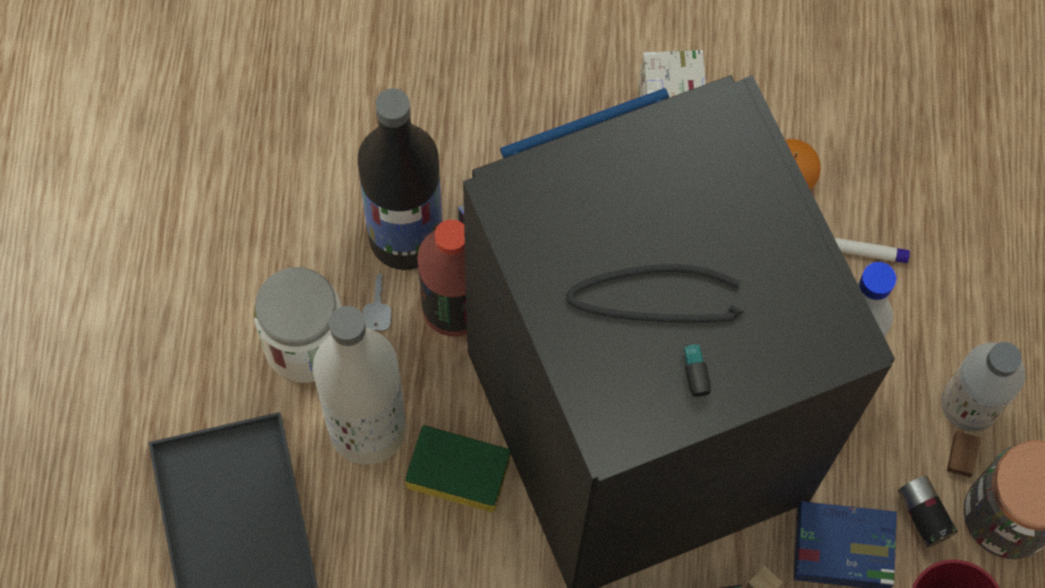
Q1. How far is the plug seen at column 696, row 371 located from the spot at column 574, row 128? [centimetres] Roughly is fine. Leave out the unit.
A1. 27

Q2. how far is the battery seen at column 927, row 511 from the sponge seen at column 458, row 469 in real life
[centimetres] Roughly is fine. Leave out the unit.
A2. 45

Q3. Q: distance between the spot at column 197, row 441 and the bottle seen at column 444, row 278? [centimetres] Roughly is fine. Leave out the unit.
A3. 30

